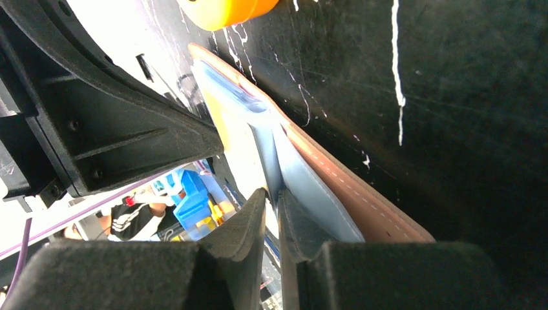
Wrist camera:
gripper tip distance to the round yellow tape measure near [214, 14] ... 9.7cm
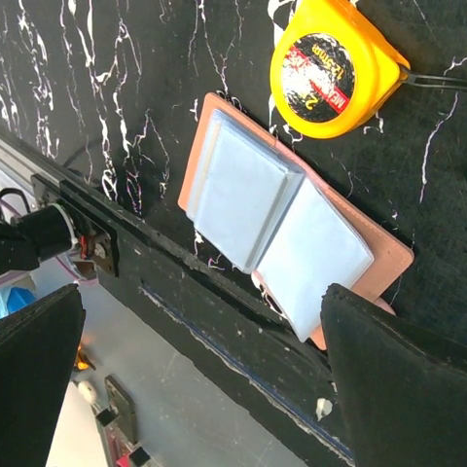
gripper tip distance to the yellow tape measure near [338, 75] ... 11.6cm
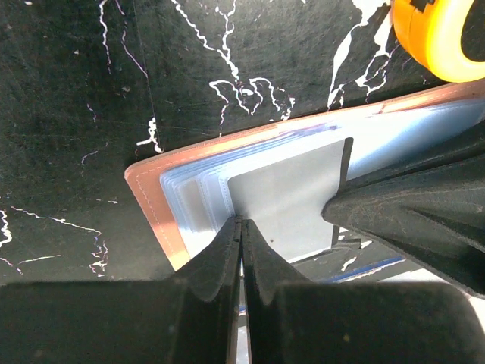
gripper tip distance to the yellow tape measure near [466, 37] ... 10.5cm
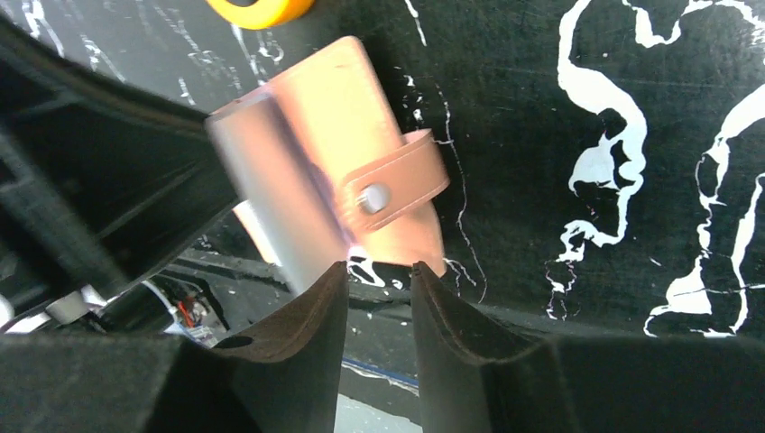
gripper tip distance to the round yellow tape measure near [259, 18] ... 10.6cm
